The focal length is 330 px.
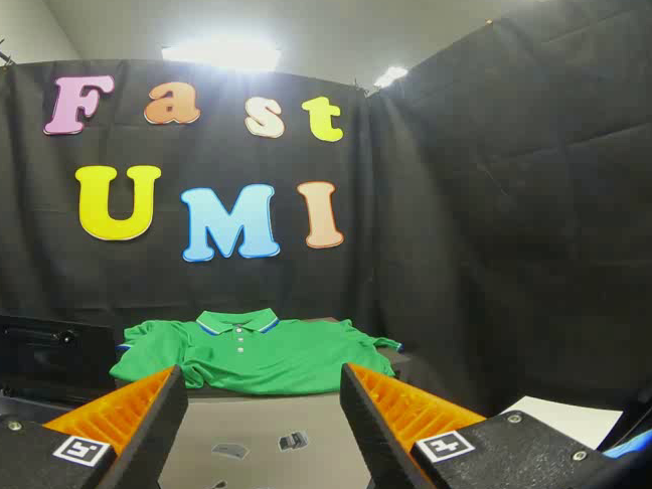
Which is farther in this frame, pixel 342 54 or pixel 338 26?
pixel 342 54

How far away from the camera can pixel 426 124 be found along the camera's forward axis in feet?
3.615

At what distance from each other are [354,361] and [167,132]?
1170 mm

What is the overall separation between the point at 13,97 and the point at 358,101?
5.180ft

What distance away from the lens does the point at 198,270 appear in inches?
43.04

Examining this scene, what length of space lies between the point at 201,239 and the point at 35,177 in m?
0.695

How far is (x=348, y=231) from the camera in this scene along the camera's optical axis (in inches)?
51.39

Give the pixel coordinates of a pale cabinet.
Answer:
(260, 482)

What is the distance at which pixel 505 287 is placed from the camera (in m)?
0.831

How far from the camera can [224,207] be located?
45.47 inches

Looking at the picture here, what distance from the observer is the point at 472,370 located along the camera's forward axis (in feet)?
2.891

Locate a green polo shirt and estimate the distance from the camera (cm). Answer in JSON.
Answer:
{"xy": [255, 355], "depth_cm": 42.7}

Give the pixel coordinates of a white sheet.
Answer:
(566, 421)

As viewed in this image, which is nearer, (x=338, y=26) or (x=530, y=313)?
(x=530, y=313)

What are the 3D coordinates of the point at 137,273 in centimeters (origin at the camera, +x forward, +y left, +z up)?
(99.7, 64.1, -12.0)

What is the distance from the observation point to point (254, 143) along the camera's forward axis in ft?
4.067

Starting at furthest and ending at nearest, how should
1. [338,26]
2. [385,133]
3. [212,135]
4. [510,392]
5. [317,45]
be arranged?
[317,45] → [338,26] → [385,133] → [212,135] → [510,392]

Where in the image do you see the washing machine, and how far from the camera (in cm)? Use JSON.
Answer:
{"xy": [19, 381], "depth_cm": 38.9}

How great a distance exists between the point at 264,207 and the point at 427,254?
2.025 feet

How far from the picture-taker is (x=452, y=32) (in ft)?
7.421

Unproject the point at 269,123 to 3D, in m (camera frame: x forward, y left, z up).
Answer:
(1.287, 0.225, 0.586)
